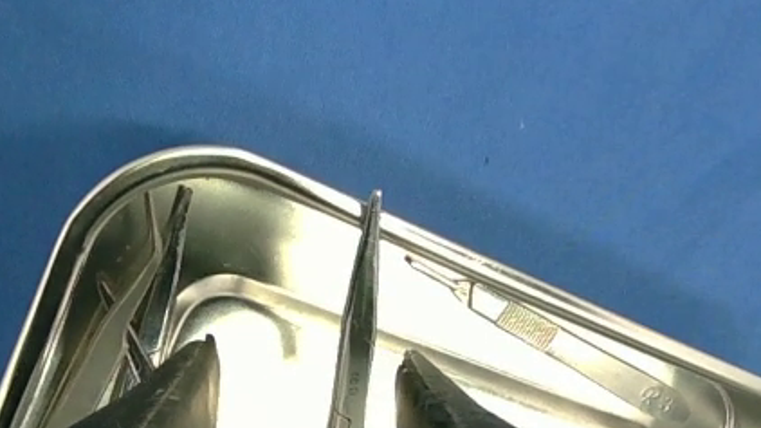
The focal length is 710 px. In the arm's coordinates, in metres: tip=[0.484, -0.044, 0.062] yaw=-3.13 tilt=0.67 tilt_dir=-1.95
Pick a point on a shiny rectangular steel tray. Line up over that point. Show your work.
Shiny rectangular steel tray: pixel (626, 401)
Where the gripper would land: (261, 304)
Error right in the picture ≈ 0.120 m
Error up in the picture ≈ -0.043 m
Picture right, in the arm's axes = (cos(yaw), sin(yaw)) = (cos(-3.13), sin(-3.13)) = (-1.000, -0.012)
Picture up, in the arm's axes = (-sin(yaw), cos(yaw)) = (0.012, -1.000)
Move = error right × picture right + error up × picture up = 0.120 × (-1.000, -0.012) + (-0.043) × (0.012, -1.000) = (-0.121, 0.042) m
New position = tip + move = (0.484, -0.044) + (-0.121, 0.042) = (0.363, -0.002) m
Length of the move = √((-0.121)² + 0.042²) = 0.128 m
Lined up already (within 0.02 m)? 0.128 ≥ 0.02, so no
